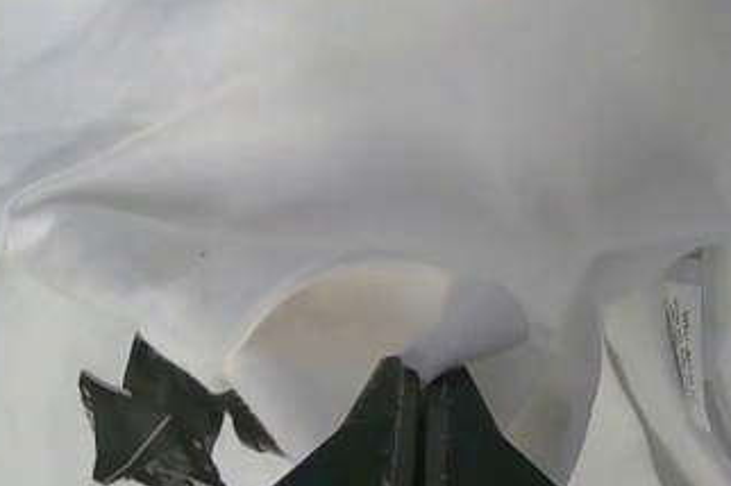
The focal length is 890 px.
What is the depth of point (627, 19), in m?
0.173
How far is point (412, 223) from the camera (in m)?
0.200
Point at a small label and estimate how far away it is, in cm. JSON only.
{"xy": [684, 296], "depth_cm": 19.3}
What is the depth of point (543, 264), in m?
0.190
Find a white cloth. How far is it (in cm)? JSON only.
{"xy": [362, 51], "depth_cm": 19.5}
